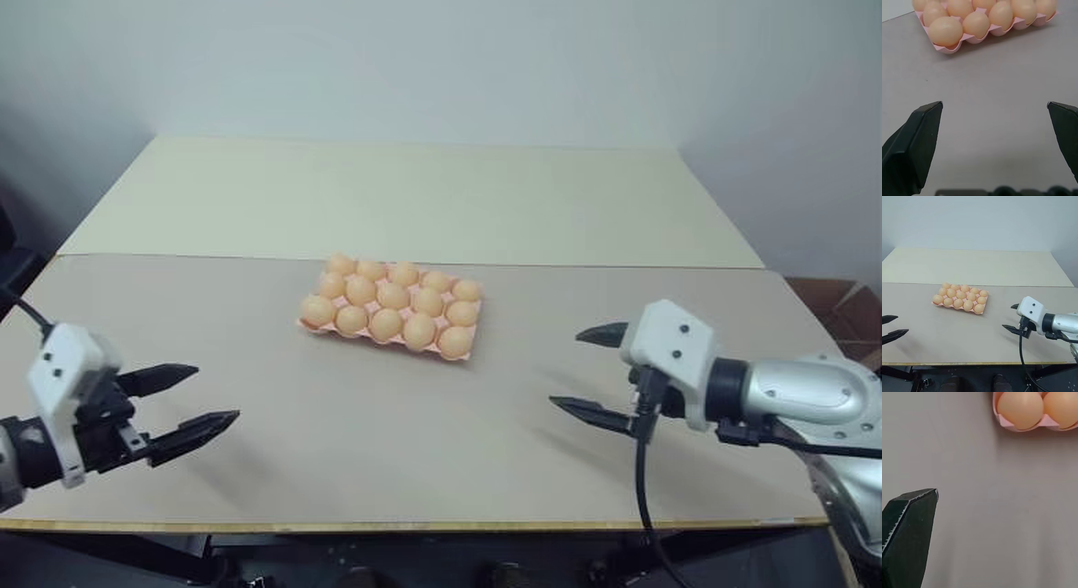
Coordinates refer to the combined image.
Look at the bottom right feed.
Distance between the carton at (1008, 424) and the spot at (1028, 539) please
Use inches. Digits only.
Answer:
3.8
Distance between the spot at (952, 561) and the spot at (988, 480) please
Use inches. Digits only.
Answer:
2.9
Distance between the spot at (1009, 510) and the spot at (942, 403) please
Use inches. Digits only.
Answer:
4.8
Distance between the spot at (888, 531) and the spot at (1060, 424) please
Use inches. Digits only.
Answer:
8.1
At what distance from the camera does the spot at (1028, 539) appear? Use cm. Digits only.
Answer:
20.1
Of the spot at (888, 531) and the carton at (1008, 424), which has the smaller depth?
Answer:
spot at (888, 531)
